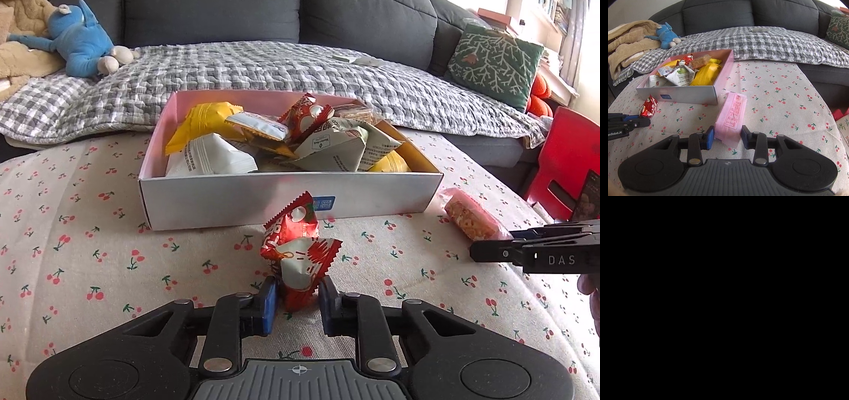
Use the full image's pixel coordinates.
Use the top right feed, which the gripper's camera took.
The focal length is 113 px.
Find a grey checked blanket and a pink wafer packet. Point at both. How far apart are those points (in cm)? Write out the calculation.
Grey checked blanket: at (766, 42), depth ≈ 32.2 cm
Pink wafer packet: at (733, 114), depth ≈ 14.0 cm
Gap in the image plane ≈ 25.0 cm
Depth gap = 32.2 - 14.0 = 18.2 cm
Straight-line distance = √(gap in the image plane² + depth gap²) = √(25.0² + 18.2²) = 30.9 cm
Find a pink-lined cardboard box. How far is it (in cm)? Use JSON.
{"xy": [680, 96], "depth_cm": 21.7}
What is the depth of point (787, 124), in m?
0.158
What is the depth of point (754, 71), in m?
0.289
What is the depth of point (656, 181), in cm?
3.4
